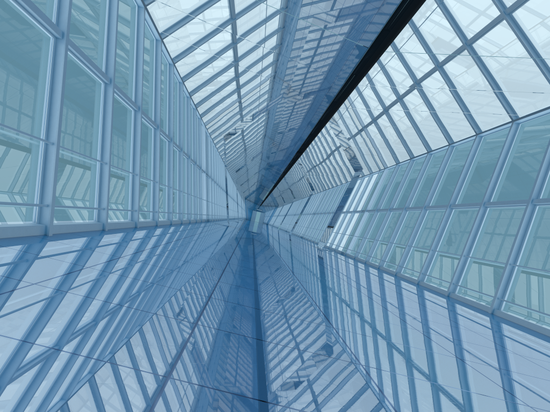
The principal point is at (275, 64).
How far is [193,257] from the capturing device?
602 centimetres

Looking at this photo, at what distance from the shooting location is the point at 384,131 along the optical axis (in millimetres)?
13581

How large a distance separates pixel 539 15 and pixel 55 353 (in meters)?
6.10

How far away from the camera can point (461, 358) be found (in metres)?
3.59

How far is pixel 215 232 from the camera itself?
14.0 metres

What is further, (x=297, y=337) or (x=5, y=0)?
(x=5, y=0)

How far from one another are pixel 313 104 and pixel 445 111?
318 cm

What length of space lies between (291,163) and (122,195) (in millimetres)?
8346

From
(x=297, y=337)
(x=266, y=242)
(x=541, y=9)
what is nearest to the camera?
(x=297, y=337)

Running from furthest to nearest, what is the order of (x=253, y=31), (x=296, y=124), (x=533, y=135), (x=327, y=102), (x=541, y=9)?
(x=533, y=135) → (x=296, y=124) → (x=327, y=102) → (x=253, y=31) → (x=541, y=9)

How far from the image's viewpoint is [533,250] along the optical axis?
32.0 m

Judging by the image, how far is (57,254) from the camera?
3.90 meters

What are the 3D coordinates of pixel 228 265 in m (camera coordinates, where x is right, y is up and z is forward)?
(-0.63, -2.70, 6.11)

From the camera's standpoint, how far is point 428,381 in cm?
269

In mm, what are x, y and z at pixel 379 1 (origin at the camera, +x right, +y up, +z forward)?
(1348, 815, 5866)

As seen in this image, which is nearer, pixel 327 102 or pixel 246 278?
pixel 246 278

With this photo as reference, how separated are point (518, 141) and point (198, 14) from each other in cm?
3528

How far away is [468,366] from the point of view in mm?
3360

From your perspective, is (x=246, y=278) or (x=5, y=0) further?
(x=5, y=0)

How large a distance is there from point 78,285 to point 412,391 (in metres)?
2.11

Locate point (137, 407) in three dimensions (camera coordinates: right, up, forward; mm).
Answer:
(-453, -1134, 1501)

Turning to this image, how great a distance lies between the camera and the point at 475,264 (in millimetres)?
29295

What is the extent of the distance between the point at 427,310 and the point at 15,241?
542 cm
